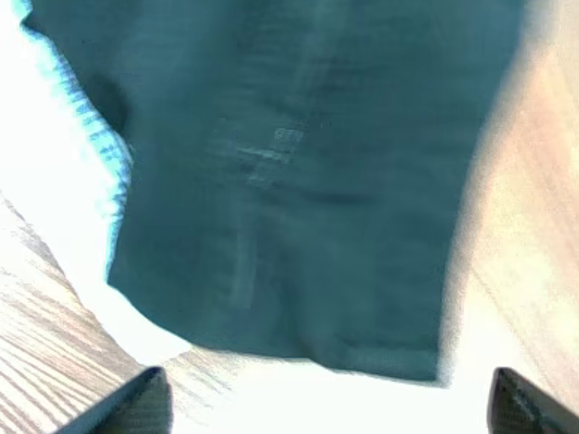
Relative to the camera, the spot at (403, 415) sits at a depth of 38 cm.
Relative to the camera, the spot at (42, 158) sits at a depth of 24 cm.
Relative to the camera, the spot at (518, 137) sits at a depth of 41 cm.
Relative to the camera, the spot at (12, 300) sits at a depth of 24 cm.
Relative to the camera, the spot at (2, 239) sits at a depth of 23 cm.
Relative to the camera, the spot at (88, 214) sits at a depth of 25 cm.
